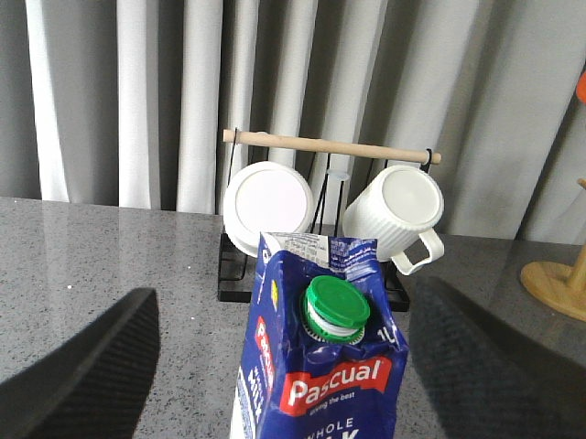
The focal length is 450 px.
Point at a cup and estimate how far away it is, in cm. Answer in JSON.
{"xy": [397, 210], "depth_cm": 45.0}
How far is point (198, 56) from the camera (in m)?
0.59
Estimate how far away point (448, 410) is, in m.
0.10
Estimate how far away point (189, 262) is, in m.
0.56
